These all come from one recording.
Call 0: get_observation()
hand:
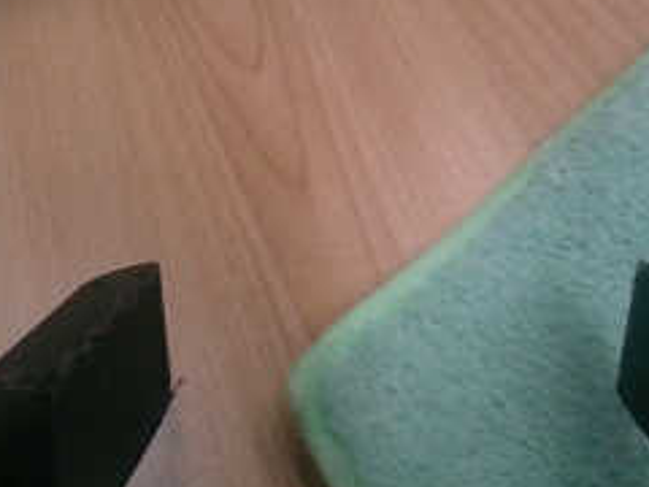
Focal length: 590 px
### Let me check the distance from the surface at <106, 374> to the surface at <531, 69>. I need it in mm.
I'd say 123 mm.

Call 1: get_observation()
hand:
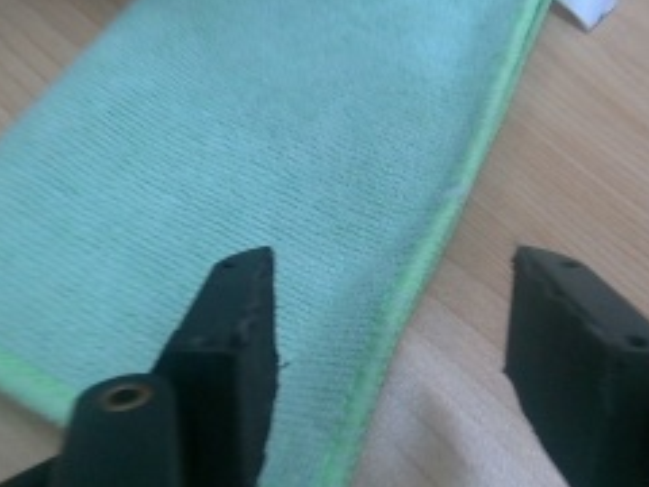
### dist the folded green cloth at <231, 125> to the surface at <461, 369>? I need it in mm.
Somewhere around 99 mm.

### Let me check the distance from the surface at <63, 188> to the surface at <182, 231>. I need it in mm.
Best guess: 38 mm.

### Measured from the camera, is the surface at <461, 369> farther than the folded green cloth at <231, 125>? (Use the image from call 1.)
no

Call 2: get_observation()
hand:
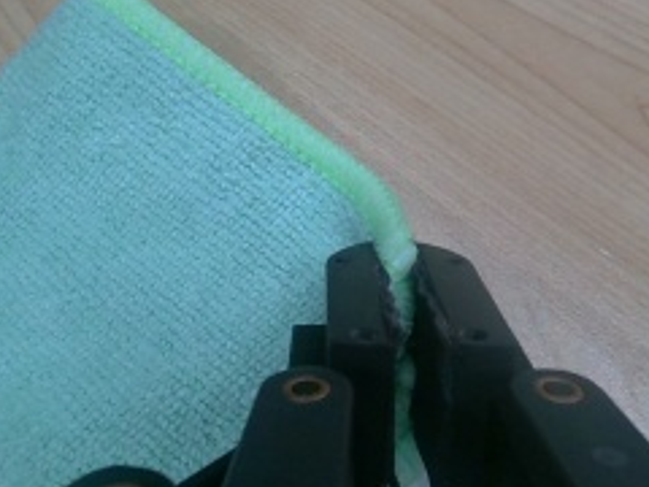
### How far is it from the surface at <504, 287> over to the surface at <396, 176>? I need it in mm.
Estimated: 33 mm.

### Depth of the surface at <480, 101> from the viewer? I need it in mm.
Looks like 130 mm.

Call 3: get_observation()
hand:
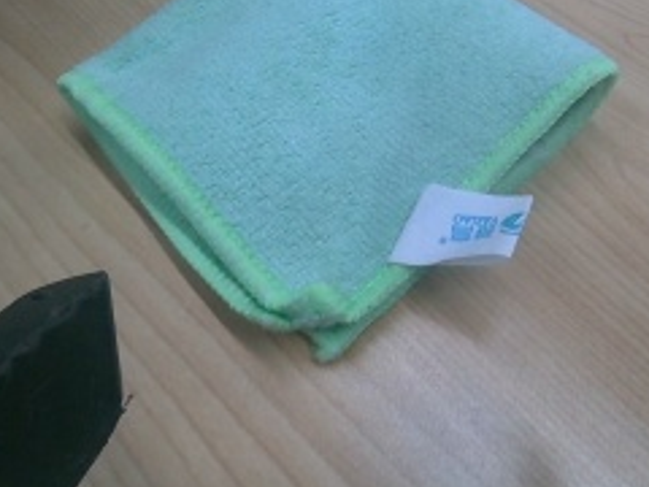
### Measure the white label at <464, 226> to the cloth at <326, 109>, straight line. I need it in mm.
I'd say 53 mm.

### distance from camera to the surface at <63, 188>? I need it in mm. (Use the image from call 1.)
Depth: 170 mm.

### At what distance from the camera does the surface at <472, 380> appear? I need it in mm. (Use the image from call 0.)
Somewhere near 117 mm.

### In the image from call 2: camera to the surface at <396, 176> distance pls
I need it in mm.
Roughly 126 mm.

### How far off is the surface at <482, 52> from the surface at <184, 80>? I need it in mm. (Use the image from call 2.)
Estimated: 68 mm.

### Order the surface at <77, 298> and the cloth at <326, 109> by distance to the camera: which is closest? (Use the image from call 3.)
The surface at <77, 298>, I think.

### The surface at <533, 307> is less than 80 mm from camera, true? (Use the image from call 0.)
no

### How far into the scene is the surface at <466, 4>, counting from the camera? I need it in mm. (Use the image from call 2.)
It's roughly 141 mm from the lens.

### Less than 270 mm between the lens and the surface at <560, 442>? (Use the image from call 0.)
yes

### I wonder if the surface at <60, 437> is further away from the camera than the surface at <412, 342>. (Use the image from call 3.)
no

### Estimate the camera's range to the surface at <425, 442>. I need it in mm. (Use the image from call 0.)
Maybe 113 mm.

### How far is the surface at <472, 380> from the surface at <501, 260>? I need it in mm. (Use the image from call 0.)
Approximately 27 mm.

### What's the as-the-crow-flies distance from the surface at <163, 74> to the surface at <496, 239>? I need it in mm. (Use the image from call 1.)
About 116 mm.

